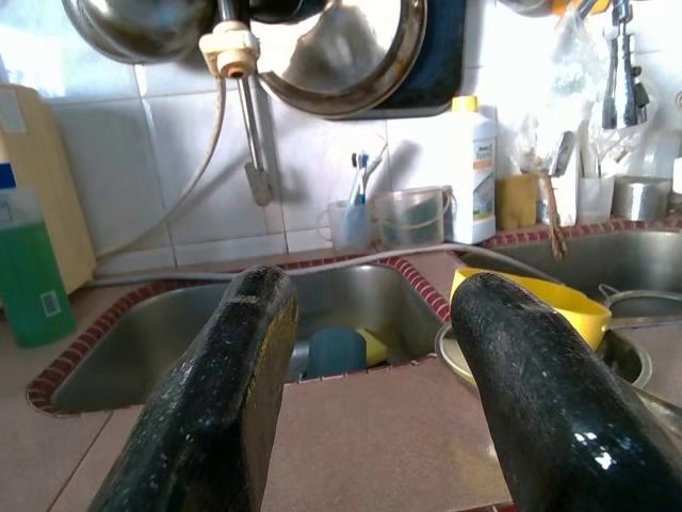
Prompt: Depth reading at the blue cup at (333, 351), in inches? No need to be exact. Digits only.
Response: 21

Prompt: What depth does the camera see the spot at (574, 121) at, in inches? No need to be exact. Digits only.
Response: 26

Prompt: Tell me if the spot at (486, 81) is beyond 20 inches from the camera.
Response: Yes.

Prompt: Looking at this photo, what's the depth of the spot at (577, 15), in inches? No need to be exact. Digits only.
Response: 23

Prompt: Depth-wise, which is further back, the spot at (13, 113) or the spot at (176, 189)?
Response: spot at (176, 189)

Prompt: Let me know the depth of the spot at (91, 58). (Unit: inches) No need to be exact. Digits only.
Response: 24

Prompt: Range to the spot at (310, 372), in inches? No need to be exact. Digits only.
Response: 21

